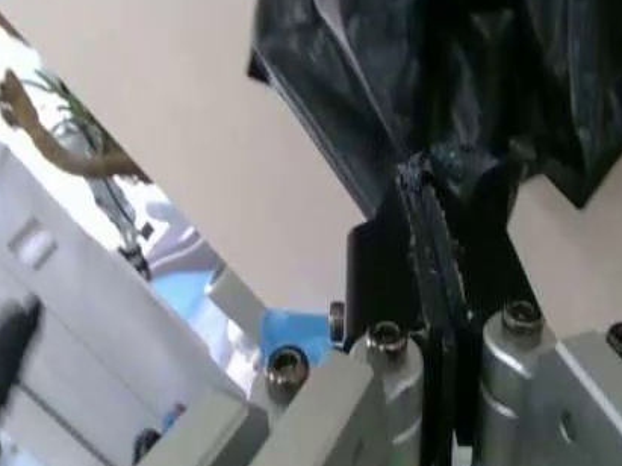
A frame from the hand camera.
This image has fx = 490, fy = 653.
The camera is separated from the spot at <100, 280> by 114 centimetres.
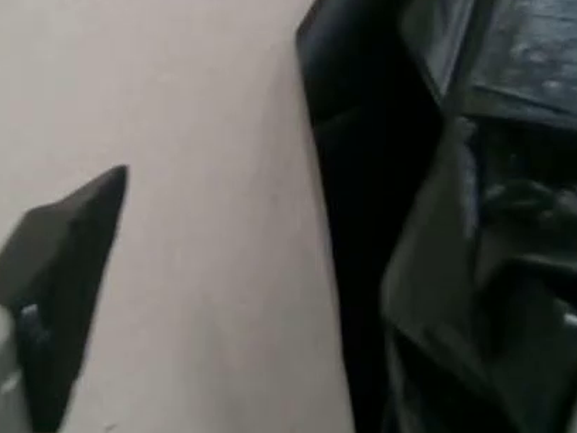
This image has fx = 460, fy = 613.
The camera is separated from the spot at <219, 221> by 25 centimetres.
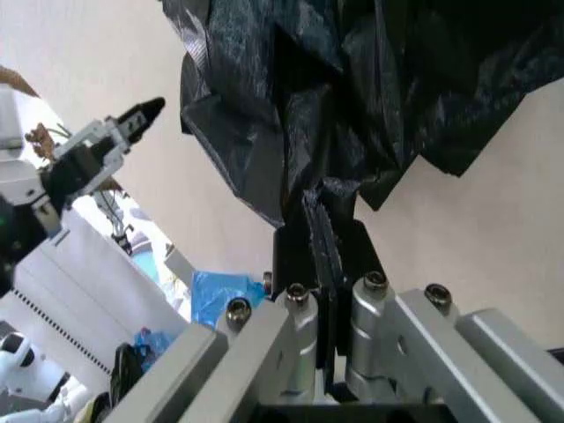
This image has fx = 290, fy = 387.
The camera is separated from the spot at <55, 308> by 94 centimetres.
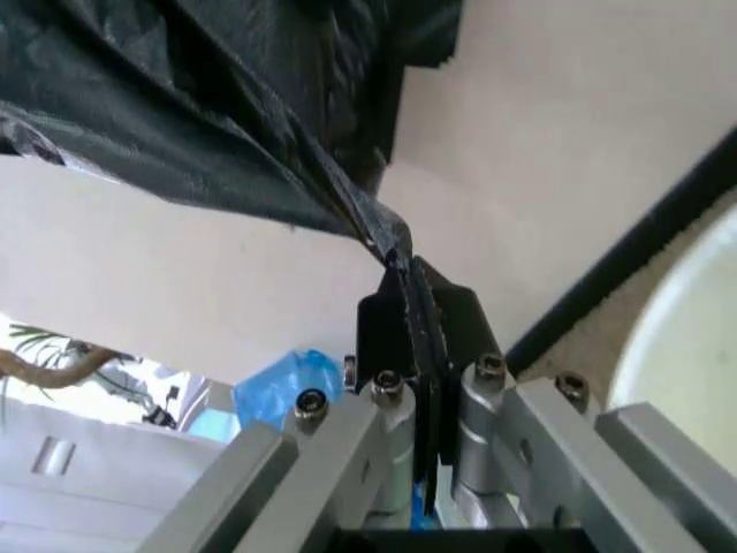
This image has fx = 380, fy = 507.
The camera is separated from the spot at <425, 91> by 38 centimetres.
